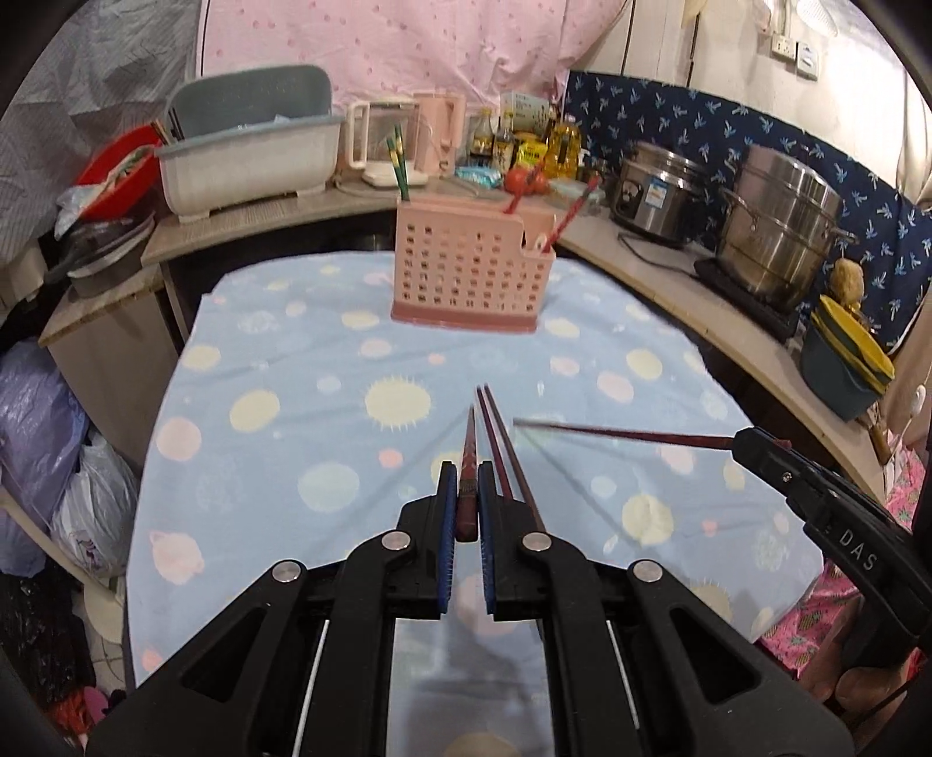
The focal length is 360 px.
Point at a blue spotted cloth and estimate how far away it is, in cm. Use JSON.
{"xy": [280, 373], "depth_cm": 33.6}
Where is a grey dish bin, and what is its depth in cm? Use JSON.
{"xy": [245, 158], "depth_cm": 49.5}
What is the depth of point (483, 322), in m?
0.440
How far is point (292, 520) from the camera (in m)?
0.225
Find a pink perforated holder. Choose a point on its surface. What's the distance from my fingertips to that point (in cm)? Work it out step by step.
Where the fingertips would meet: pixel (466, 471), depth ≈ 13.1 cm
Pink perforated holder: pixel (466, 268), depth ≈ 39.2 cm
Ahead = object depth − fingertip depth = 39.2 − 13.1 = 26.1 cm
Right of the fingertips ≈ 0.0 cm
Down from the fingertips ≈ -15.8 cm
Distance = √(ahead² + right² + down²) = √(26.1² + 0.0² + (-15.8)²) = 30.5 cm
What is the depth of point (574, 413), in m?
0.352
